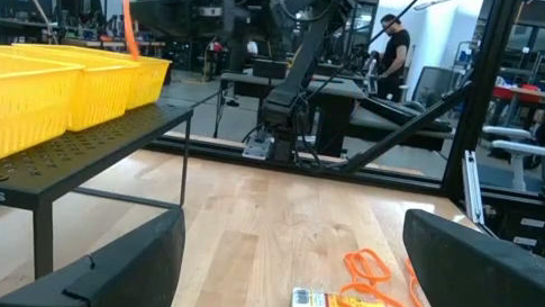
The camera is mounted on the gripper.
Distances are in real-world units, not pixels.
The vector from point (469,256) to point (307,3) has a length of 68 centimeters.
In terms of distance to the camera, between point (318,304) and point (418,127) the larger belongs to point (418,127).
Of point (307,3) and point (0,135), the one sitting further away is point (307,3).
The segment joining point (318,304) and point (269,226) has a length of 19 centimeters.
